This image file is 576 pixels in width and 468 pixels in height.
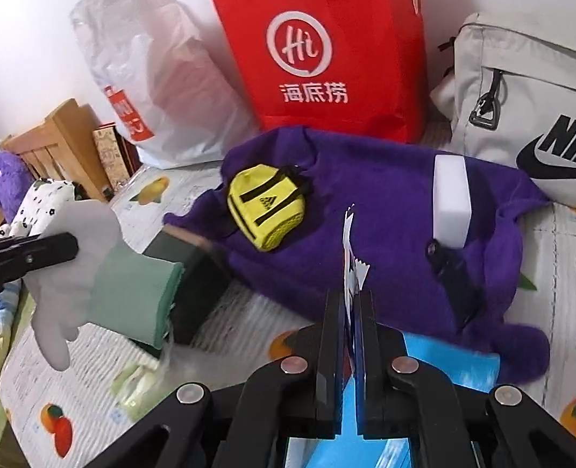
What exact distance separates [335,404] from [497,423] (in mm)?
38

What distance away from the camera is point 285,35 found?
0.331 m

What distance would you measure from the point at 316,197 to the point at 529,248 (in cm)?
23.9

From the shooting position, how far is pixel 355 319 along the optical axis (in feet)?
0.340

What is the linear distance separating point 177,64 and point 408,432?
47.3 centimetres

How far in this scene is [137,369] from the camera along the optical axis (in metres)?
0.272

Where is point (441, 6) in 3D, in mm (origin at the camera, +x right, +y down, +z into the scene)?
(186, -297, 321)

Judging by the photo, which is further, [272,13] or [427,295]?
[272,13]

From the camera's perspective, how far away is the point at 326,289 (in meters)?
0.297

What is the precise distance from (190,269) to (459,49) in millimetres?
356

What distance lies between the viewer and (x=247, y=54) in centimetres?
38.3

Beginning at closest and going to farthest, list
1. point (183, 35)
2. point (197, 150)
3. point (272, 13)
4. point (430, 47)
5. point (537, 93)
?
point (537, 93) < point (272, 13) < point (430, 47) < point (183, 35) < point (197, 150)

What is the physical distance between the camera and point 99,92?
2.531 feet

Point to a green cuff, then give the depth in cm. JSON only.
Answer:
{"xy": [133, 296], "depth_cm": 21.7}

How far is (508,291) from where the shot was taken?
0.205 m

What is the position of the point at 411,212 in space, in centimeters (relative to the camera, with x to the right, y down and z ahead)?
(12.6, -2.2, 32.3)

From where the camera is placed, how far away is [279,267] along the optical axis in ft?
1.083

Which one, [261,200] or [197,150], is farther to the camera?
[197,150]
